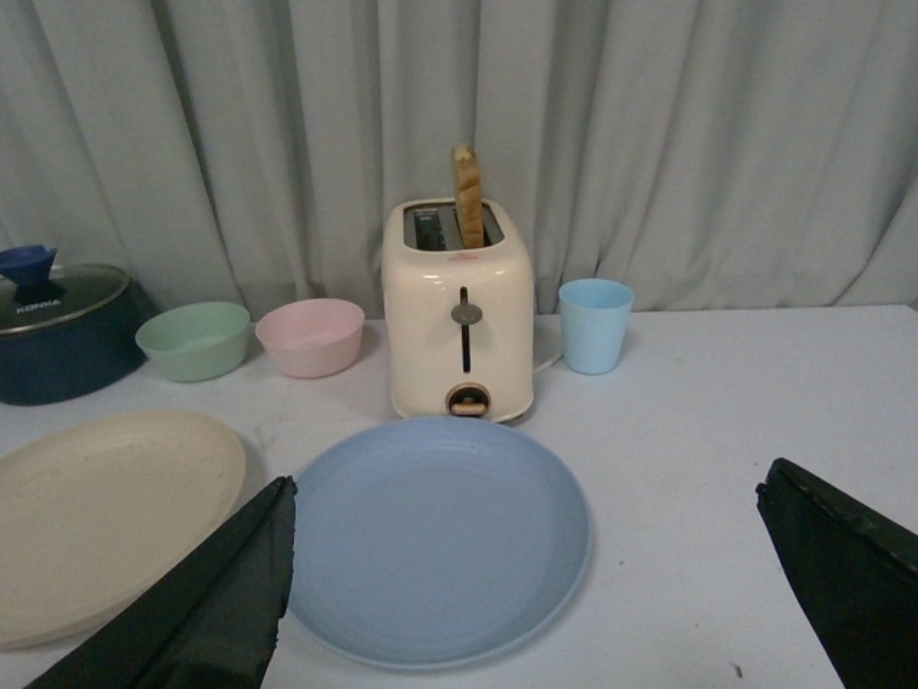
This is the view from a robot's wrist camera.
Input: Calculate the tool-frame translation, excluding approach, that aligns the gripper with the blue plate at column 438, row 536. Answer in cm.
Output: To center the blue plate at column 438, row 536 on the tool axis, the gripper moves 2.5 cm left and 26.0 cm down.
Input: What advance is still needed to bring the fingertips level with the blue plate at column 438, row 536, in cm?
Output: It's 22.1 cm.
